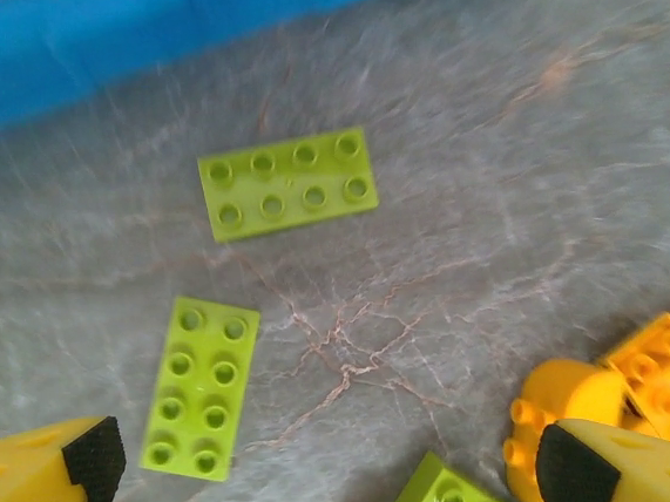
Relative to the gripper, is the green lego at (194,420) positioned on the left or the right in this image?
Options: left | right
left
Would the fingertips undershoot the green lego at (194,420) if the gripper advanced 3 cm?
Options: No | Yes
Yes
